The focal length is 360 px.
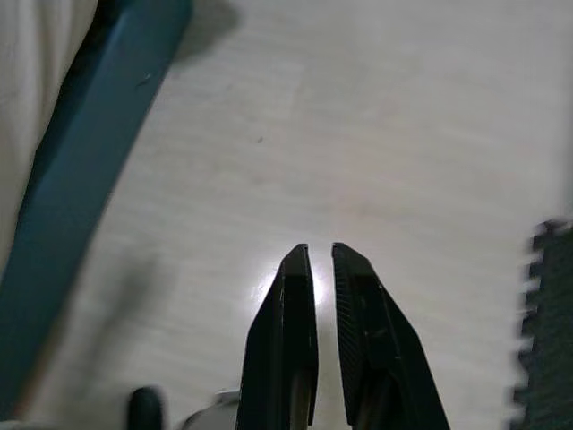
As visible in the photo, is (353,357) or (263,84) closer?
(353,357)

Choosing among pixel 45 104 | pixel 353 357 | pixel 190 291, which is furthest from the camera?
pixel 190 291

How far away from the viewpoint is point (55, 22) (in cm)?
52.3

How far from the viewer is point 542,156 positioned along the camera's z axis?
31.61 inches

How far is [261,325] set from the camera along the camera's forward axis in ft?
0.243

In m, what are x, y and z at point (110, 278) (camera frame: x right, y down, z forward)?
(-0.377, 0.144, 0.789)

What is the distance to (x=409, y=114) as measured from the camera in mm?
839

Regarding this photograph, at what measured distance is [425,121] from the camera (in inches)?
32.80

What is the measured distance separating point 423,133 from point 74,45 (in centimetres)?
69.3

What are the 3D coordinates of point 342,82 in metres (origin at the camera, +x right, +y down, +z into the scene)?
(0.135, -0.304, 0.868)

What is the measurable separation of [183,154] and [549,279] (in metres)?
0.800

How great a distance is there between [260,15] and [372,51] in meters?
0.303

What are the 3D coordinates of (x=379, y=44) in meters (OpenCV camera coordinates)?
(0.228, -0.405, 0.886)

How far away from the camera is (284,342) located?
2.75 inches

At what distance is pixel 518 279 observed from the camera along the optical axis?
71.1 centimetres

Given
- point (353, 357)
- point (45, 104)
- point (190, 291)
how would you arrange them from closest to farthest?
point (353, 357), point (45, 104), point (190, 291)

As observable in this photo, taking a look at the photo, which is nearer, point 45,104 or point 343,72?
point 45,104

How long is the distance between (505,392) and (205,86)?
886 millimetres

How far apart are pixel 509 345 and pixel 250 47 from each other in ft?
2.815

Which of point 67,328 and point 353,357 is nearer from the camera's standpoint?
point 353,357

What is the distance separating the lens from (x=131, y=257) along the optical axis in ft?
2.640

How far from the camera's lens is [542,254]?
725 millimetres

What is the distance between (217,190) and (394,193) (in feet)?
1.290
